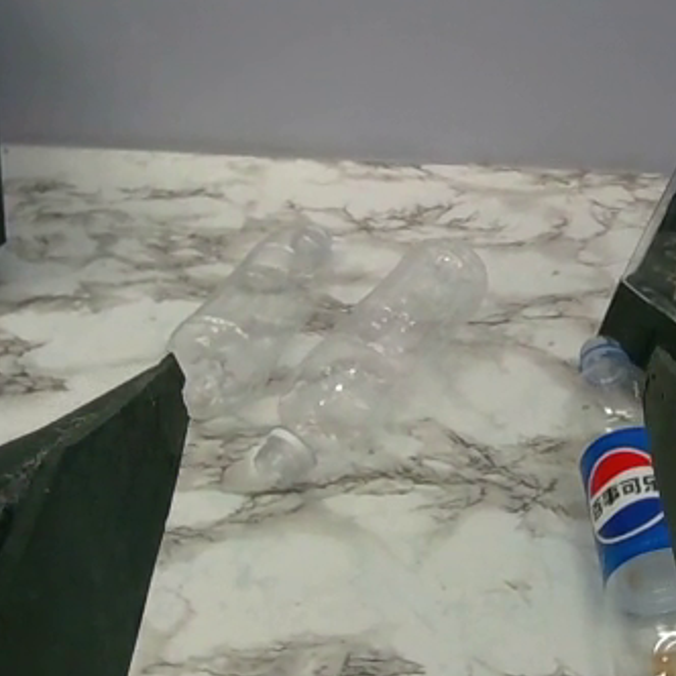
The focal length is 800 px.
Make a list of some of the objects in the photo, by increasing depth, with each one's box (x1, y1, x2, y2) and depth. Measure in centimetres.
1. clear plastic bottle: [232, 240, 487, 489], 46.6 cm
2. clear plastic bottle: [169, 222, 332, 421], 56.7 cm

